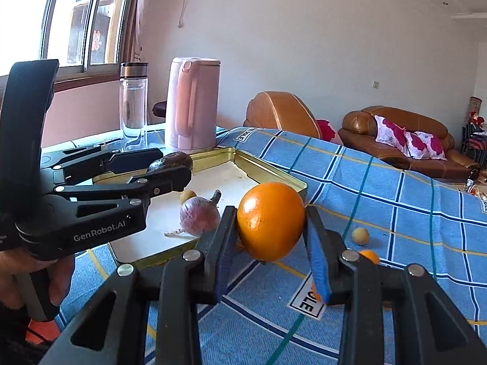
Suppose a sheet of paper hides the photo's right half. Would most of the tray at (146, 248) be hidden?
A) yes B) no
B
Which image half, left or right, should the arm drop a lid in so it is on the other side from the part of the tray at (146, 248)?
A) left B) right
B
